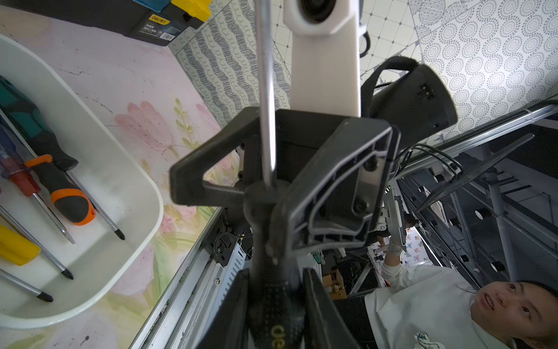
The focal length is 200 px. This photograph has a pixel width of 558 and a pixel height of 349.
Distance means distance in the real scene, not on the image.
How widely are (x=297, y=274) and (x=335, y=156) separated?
1.80 inches

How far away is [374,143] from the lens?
0.304 ft

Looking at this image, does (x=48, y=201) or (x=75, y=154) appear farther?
(x=75, y=154)

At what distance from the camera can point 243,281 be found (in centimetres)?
7.6

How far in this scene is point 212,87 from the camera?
677mm

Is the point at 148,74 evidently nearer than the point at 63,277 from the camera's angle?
No

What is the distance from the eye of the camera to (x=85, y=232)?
236 mm

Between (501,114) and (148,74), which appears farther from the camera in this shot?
(501,114)

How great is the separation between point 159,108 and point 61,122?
8.27 inches

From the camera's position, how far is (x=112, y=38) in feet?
1.30

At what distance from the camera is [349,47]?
11.0 cm

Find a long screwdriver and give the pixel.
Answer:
(267, 91)

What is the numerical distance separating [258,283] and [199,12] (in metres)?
0.58

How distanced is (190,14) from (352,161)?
0.54 metres

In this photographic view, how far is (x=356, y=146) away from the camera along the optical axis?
3.25 inches

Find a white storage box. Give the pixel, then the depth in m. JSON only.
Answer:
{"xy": [145, 187], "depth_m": 0.267}

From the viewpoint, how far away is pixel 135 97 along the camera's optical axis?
387 millimetres

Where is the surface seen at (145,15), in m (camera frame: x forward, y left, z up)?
(0.396, 0.263, 0.293)

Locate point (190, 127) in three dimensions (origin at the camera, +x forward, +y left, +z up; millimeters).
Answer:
(502, 217, 102)
